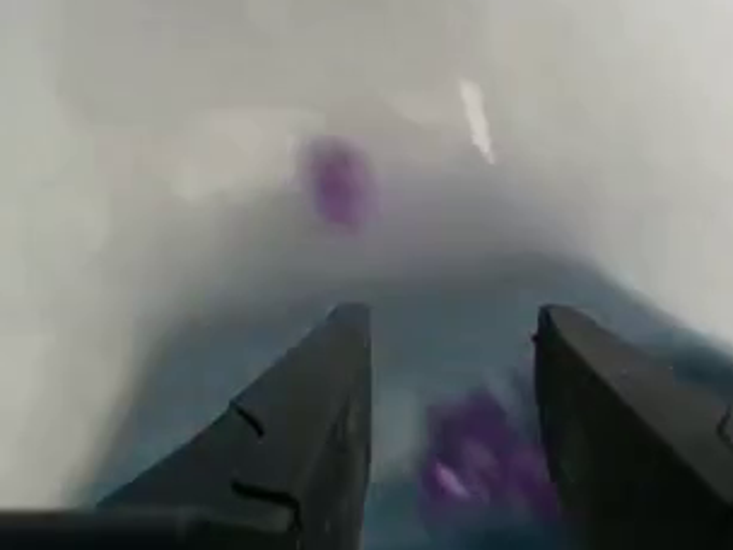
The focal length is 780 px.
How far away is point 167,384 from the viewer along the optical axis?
214 mm

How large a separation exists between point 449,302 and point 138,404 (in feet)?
0.287

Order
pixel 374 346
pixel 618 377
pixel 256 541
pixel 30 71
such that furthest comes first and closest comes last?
pixel 374 346 > pixel 30 71 > pixel 618 377 > pixel 256 541

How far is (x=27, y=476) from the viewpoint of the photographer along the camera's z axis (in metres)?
0.221

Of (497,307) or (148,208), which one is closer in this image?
(148,208)

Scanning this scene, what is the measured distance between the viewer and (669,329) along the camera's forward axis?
23.0 centimetres

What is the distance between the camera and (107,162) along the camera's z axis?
7.37 inches

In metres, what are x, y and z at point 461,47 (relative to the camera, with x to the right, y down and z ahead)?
(0.023, -0.055, 0.187)

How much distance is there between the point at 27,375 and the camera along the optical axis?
0.208m

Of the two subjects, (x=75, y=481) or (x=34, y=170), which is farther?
(x=75, y=481)

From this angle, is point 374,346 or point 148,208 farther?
point 374,346

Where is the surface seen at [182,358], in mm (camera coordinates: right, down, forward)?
(-48, 21, 211)

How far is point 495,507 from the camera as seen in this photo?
0.243 metres

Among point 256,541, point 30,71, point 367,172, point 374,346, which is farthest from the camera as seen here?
point 374,346

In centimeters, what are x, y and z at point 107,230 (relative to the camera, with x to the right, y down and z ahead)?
(-6.3, -1.1, 19.4)

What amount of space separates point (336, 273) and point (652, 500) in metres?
0.140

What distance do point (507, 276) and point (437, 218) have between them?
27 mm

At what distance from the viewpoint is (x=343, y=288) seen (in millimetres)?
210

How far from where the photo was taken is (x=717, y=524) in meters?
0.062

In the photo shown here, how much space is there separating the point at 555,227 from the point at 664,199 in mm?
32

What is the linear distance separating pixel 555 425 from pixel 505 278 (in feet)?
0.390

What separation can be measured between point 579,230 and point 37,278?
14.0 cm

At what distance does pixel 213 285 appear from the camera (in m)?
0.204
